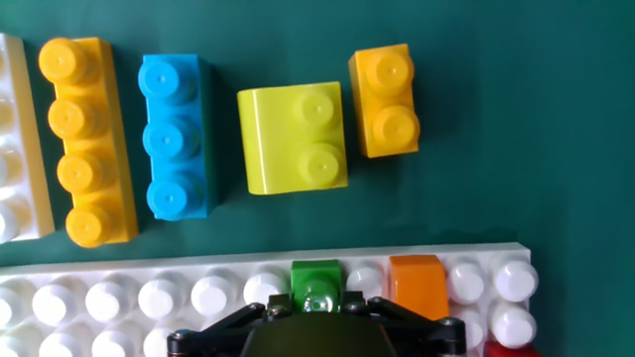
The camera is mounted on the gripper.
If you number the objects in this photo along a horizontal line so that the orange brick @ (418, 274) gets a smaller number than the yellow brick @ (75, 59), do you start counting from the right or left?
right

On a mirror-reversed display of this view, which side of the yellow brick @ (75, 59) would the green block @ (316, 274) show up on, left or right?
left

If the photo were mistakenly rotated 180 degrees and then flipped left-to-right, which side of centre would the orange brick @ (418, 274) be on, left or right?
right

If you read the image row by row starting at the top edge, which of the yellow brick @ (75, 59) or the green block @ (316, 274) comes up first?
the yellow brick

